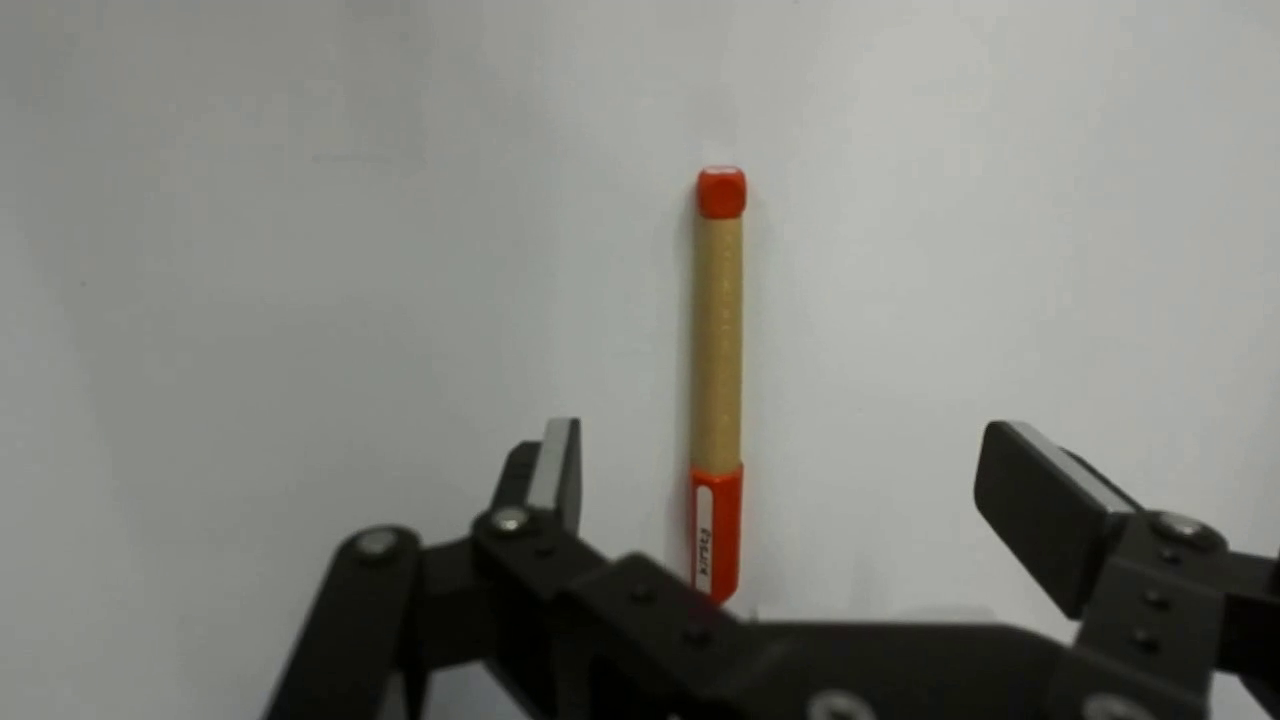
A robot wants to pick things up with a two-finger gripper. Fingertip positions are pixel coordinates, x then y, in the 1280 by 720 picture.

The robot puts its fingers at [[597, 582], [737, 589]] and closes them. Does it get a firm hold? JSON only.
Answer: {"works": false, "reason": "slips"}

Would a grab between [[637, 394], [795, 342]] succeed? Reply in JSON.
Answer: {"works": true}

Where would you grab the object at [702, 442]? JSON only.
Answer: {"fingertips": [[653, 393], [776, 390]]}

